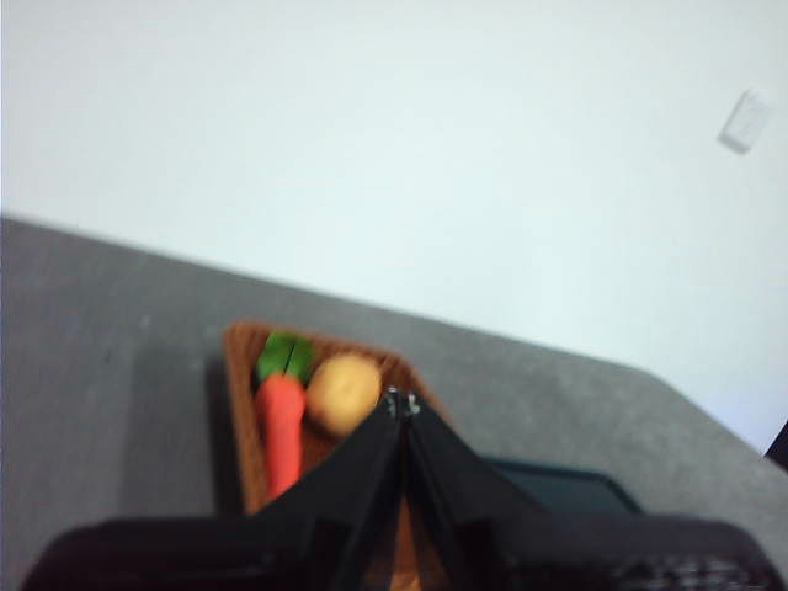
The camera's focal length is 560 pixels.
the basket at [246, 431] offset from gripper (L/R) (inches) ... 4.1 to the left
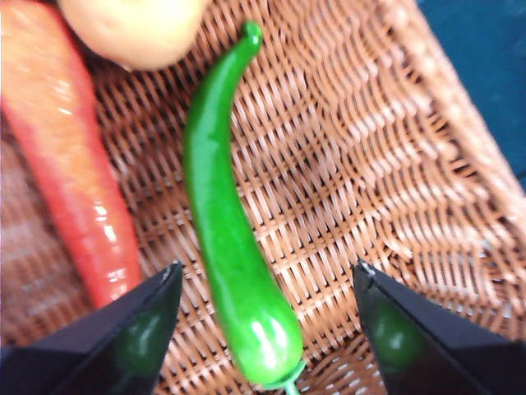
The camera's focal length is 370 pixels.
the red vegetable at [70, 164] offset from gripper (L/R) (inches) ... 3.2 to the left
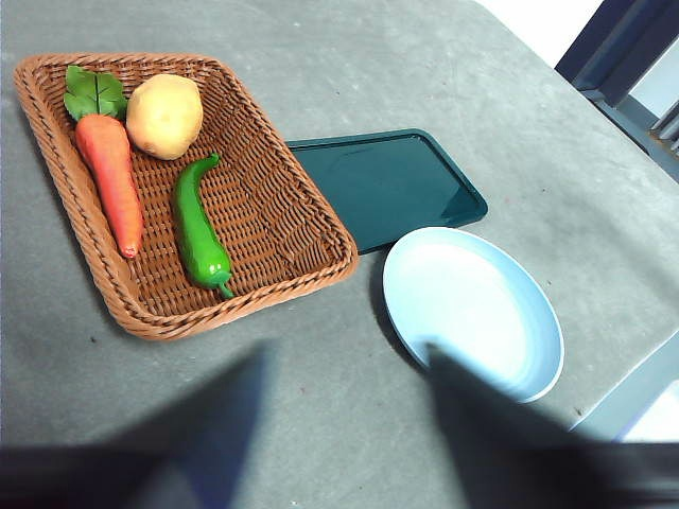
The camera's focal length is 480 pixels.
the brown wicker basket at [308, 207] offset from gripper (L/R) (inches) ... 1.4 to the left
